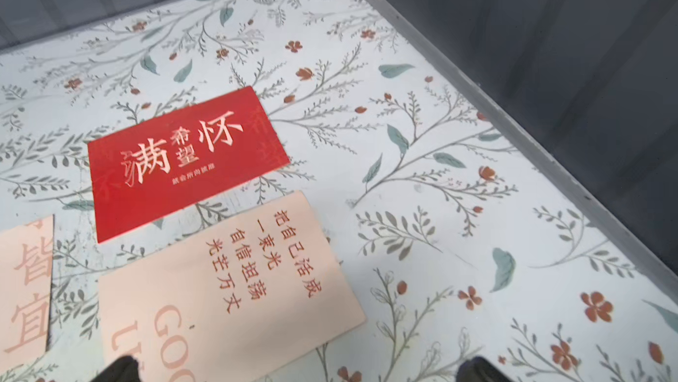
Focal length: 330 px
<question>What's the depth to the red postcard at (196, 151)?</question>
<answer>about 26.2cm</answer>
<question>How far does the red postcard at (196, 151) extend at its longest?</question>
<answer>about 14.2cm</answer>
